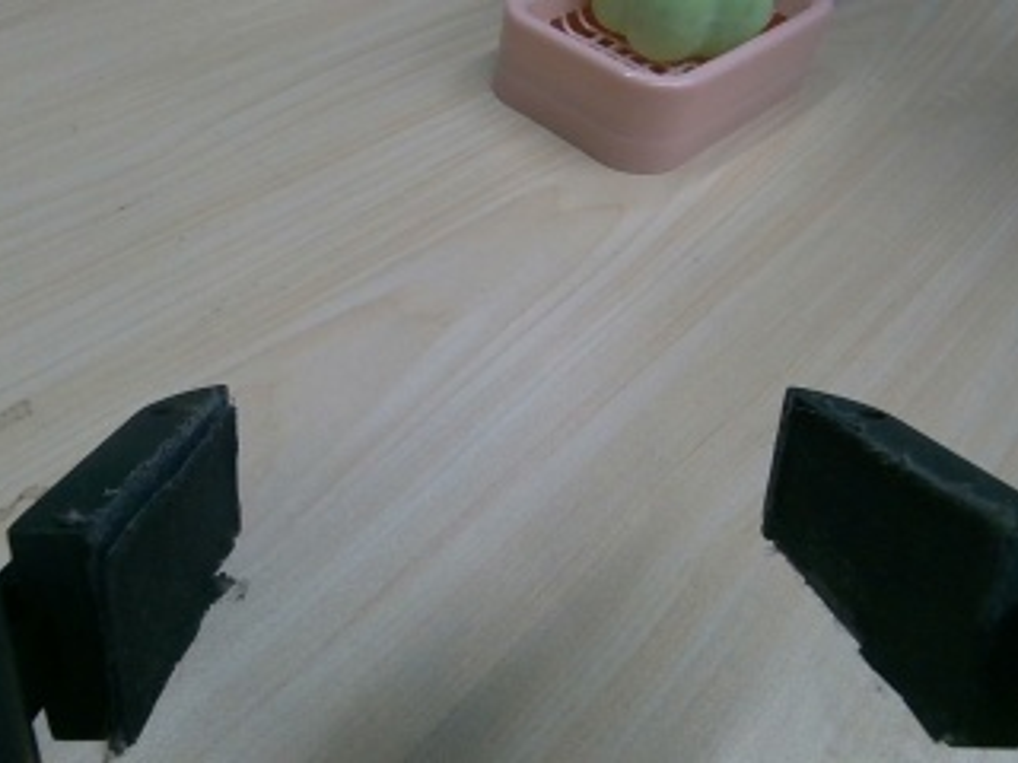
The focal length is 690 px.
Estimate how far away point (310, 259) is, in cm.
21.5
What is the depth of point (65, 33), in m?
0.293
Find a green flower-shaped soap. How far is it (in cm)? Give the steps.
Pixel: (707, 36)
Endpoints: (612, 30), (761, 30)
Apparent span = 761 - 612 = 149 px
Actual span ~ 5.4 cm
Distance from the camera = focal length * actual span / apparent span = 690 * 5.4 / 149 = 25.0 cm
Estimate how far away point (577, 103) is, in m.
0.248
